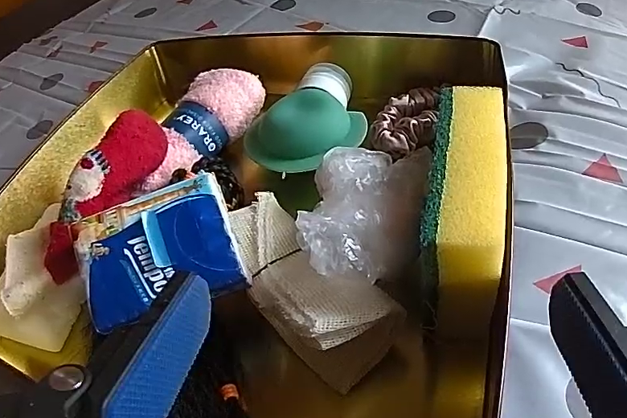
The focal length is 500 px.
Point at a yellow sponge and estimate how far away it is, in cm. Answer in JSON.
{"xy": [471, 174], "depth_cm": 19.1}
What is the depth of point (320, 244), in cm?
19.5
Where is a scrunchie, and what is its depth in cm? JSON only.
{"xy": [403, 118], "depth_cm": 32.5}
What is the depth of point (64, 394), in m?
0.063
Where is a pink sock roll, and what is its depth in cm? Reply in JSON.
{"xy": [222, 102], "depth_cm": 30.7}
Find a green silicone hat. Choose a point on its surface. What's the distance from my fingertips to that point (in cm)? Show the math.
Where the fingertips would meet: pixel (381, 275), depth: about 12.9 cm
Green silicone hat: pixel (306, 130), depth: about 28.1 cm
Ahead = object depth - fingertip depth = 28.1 - 12.9 = 15.2 cm
Right of the fingertips: about -4.2 cm
Down from the fingertips: about -4.2 cm
Total distance = sqrt(ahead^2 + right^2 + down^2) = sqrt(15.2^2 + (-4.2)^2 + (-4.2)^2) = 16.3 cm
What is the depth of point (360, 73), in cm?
35.4
